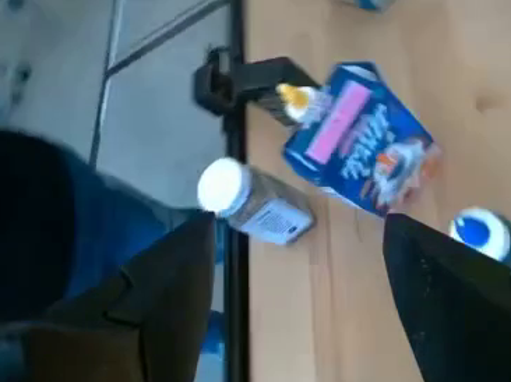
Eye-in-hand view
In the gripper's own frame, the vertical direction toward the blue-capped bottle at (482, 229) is down.
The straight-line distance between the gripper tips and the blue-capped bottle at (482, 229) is 16.3 cm.
